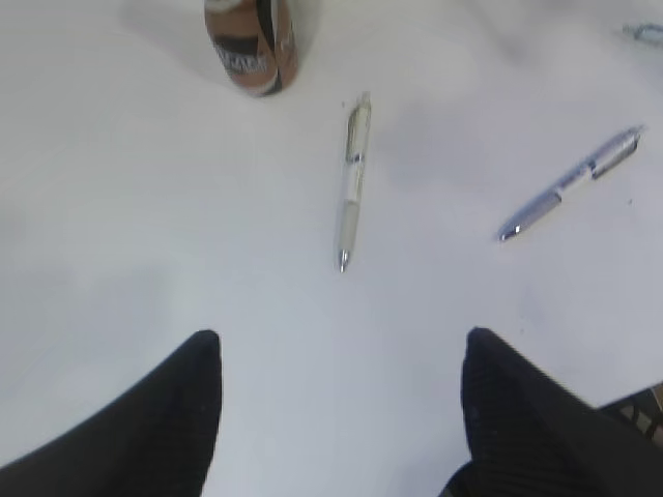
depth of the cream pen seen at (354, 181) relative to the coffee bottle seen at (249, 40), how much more 5.4 centimeters
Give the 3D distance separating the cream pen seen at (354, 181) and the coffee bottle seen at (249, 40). 12.4 centimeters
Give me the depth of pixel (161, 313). 37.9 centimeters
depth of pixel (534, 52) 41.5 centimeters
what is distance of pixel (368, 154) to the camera 40.0 centimeters
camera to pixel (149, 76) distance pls 41.7 centimeters
